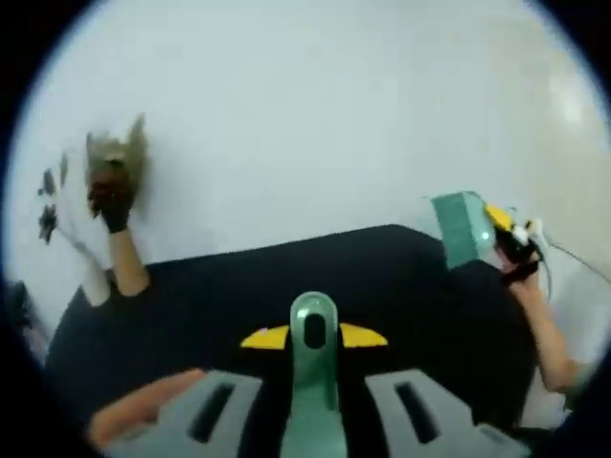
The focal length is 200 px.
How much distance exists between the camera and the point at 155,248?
40.1 centimetres

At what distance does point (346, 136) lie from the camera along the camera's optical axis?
1.833 feet

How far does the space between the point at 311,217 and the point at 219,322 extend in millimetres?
405

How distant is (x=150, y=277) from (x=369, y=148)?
74.2cm

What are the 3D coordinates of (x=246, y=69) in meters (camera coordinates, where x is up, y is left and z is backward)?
(0.407, 0.170, -0.357)

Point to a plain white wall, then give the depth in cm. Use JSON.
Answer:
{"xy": [305, 114], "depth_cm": 47.9}

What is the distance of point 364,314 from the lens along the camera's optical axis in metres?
0.315

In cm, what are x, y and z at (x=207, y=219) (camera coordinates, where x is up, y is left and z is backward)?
(3.0, 27.1, -45.5)

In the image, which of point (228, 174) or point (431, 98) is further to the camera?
point (431, 98)

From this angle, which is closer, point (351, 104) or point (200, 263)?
point (200, 263)

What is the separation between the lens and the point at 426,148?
616mm

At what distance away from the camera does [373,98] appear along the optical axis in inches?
21.75

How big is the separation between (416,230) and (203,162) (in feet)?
2.518

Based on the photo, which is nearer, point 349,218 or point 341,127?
point 341,127

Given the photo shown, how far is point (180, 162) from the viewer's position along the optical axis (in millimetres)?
374

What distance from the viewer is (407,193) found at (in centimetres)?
74.0

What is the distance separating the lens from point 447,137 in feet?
1.740

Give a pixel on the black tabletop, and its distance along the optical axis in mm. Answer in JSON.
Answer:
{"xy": [286, 286], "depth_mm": 385}

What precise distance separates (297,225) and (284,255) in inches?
4.49
